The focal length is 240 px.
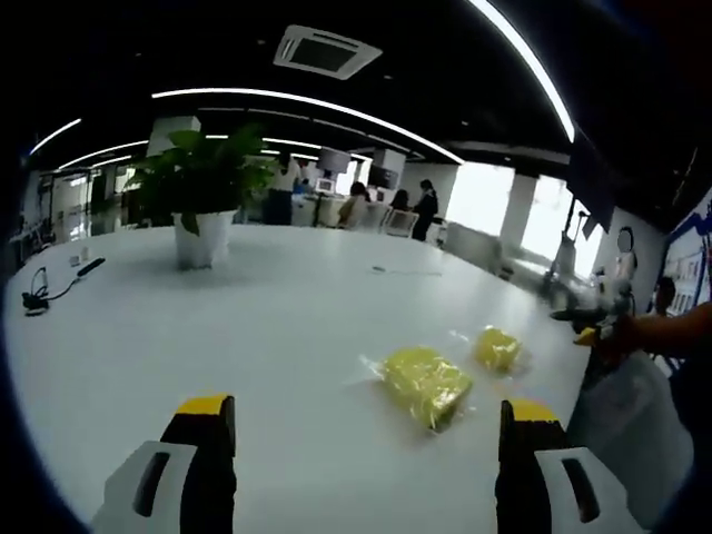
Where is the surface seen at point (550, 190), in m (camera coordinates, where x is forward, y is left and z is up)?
(3.275, -3.557, 1.909)

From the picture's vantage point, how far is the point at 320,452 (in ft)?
0.54

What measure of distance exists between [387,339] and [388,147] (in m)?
6.44

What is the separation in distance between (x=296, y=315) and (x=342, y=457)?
0.793ft

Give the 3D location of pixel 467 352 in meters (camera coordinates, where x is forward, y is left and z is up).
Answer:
(0.365, -0.169, -0.108)

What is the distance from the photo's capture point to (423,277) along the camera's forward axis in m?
0.71

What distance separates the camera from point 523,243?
3.90m

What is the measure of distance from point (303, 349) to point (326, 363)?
3.7 centimetres

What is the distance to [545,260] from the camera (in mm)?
3476

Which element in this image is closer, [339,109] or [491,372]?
[491,372]

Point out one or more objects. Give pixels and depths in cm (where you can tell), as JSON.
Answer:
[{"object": "air vent", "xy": [325, 50]}, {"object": "wide white bench", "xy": [278, 335], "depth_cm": 30.5}, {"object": "potted plant", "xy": [203, 189], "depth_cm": 34.2}]

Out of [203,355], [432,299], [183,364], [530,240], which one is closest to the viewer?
[183,364]

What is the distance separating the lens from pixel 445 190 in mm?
5203

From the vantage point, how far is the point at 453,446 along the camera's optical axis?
189 mm

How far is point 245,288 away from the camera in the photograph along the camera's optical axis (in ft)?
1.30

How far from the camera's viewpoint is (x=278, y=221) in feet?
8.40

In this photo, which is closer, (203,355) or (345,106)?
(203,355)

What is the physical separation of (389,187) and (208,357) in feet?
12.87
